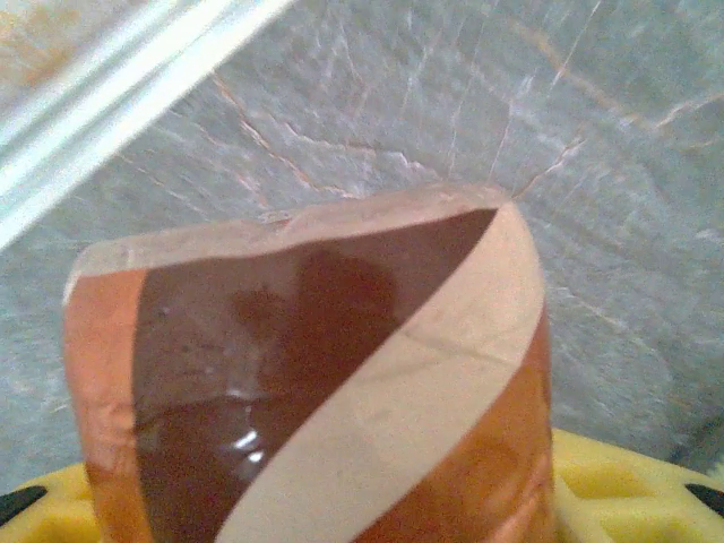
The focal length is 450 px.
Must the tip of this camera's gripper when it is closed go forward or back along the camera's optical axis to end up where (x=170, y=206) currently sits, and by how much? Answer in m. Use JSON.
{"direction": "forward", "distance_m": 0.089}

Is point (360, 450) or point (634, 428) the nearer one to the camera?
point (360, 450)

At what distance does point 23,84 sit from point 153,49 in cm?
7.3

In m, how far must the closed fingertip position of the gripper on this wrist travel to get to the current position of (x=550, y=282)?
0.12

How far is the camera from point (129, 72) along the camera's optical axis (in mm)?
189

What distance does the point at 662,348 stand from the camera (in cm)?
18.5

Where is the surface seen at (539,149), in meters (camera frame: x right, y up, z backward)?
(0.077, 0.052, -0.188)

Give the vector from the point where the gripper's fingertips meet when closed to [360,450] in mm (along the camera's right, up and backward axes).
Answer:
(-1, 15, 45)

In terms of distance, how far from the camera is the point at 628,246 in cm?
18.7

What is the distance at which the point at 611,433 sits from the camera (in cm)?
18.2

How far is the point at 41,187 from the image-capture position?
184 mm

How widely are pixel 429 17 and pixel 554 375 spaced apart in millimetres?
160

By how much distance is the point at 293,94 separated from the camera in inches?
7.32

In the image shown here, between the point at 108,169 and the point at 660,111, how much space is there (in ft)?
0.77

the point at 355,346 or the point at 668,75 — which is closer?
the point at 355,346

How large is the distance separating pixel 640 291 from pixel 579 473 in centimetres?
14.7

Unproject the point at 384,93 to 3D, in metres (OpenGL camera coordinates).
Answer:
(0.012, 0.076, -0.187)

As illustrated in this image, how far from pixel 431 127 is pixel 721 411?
0.556 feet

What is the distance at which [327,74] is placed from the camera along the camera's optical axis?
0.19 m

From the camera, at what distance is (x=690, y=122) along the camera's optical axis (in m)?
0.19

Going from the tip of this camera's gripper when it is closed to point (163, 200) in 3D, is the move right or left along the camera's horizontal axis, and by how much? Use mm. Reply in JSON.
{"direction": "left", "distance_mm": 81}

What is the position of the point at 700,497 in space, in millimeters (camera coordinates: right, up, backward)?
(46, -30, -58)

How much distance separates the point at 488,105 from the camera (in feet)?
0.62

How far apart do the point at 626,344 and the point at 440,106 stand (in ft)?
0.41
